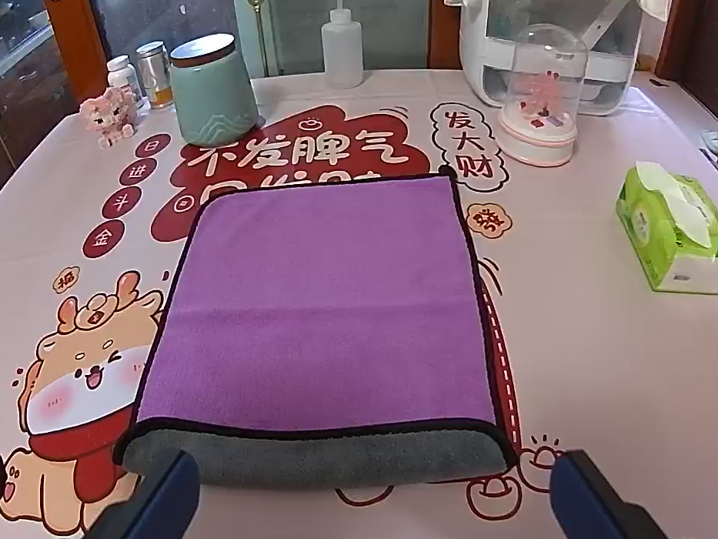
(1) For a close-range photo scan at the same distance, which of the pink toy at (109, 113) or the purple towel at (323, 343) would take fewer shots to cover completely?
Solution: the pink toy
(2) If I'm setting the purple towel at (323, 343) down, will it need less room than the green tissue box at (686, 249)?
Solution: no
